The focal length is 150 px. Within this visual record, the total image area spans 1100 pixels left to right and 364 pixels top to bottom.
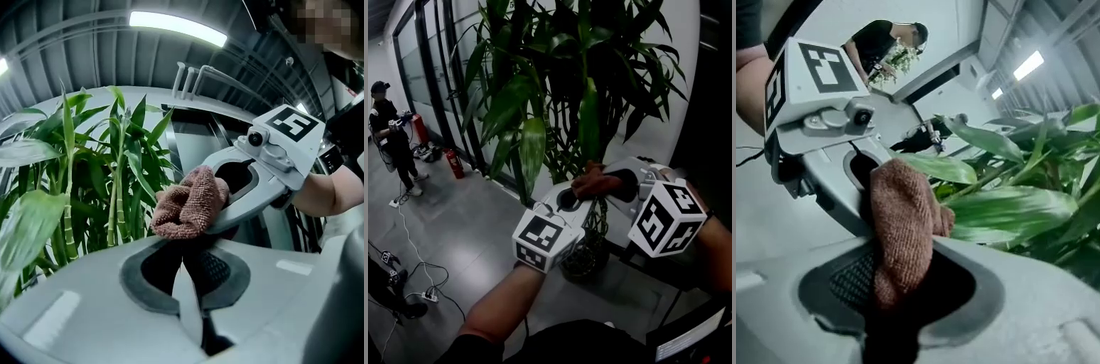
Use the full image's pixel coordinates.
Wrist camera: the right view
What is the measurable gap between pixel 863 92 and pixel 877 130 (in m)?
3.01

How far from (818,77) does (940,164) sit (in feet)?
0.72

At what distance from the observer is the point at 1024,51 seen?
1.84 metres

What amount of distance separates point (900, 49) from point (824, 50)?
2.90m

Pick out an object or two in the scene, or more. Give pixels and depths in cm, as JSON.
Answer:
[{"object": "leaf", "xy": [929, 167], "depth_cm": 25.5}]

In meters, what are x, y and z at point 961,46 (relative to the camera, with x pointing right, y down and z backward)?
(1.294, -3.618, -3.022)

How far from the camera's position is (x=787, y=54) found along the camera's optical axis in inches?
2.43

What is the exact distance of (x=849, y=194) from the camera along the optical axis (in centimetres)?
10.7

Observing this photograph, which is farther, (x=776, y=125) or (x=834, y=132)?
(x=834, y=132)

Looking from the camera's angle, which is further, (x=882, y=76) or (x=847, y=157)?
(x=882, y=76)

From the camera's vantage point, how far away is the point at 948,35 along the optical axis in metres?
2.36

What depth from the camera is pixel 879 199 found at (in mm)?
92

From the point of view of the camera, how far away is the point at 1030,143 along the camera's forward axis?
0.28 m

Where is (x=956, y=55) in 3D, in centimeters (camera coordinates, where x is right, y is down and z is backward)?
(118.7, -351.4, -327.9)

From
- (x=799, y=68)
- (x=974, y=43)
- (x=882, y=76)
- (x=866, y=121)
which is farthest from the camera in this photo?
(x=974, y=43)

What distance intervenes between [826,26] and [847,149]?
2346 millimetres

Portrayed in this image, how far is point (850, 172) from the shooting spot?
0.12 metres

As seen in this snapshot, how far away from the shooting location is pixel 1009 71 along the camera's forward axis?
2.83 meters
